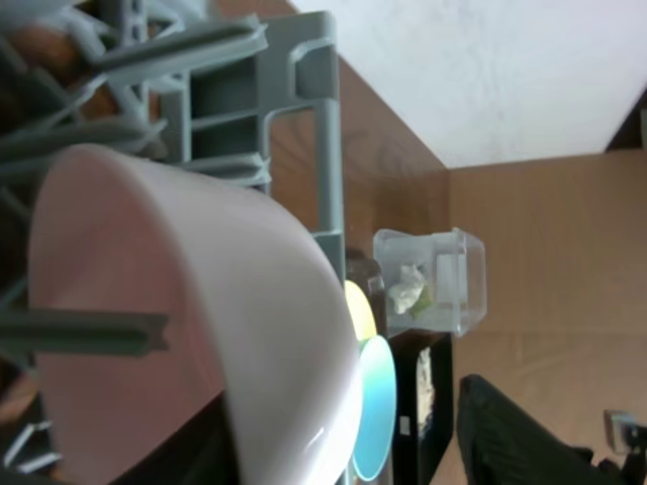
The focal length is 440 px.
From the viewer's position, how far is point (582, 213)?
96.2 centimetres

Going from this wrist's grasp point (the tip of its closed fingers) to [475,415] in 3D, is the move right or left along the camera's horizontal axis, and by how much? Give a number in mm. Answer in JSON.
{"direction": "right", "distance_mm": 21}

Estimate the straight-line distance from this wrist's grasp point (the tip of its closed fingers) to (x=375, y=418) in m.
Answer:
0.344

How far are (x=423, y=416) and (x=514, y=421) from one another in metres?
0.732

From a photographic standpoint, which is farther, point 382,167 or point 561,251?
point 561,251

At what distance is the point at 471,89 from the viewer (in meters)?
0.604

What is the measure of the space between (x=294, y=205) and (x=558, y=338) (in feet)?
2.841

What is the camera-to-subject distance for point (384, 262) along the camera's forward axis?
57.0 cm

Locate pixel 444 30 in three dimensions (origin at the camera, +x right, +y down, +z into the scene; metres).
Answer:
(0.125, -0.220, 0.444)

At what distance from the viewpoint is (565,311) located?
97.3 cm

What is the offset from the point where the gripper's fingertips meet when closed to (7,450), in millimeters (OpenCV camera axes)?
(-114, 38, 62)

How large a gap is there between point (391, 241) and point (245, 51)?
422 millimetres

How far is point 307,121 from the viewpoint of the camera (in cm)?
41.3

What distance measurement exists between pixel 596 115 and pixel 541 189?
0.302 meters

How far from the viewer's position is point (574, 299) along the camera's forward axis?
3.166ft

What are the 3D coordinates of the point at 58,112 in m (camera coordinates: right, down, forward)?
(-0.101, -0.050, 0.173)

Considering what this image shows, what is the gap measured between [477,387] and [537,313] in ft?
3.419

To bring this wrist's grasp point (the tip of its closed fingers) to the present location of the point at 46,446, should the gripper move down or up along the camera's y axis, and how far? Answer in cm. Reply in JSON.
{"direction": "down", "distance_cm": 4.2}

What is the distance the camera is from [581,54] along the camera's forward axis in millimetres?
504

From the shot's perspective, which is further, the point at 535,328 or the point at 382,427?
the point at 535,328

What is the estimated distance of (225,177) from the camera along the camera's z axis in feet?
0.551

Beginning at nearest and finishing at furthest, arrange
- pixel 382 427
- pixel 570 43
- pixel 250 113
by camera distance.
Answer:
pixel 250 113, pixel 382 427, pixel 570 43

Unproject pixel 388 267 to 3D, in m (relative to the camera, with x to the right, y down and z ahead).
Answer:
(0.087, 0.033, 0.574)

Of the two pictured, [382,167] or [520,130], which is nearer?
[382,167]

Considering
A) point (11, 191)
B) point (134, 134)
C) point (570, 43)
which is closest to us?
point (134, 134)

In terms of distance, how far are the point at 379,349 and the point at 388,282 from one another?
0.161m

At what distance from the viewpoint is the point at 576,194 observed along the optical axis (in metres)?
0.969
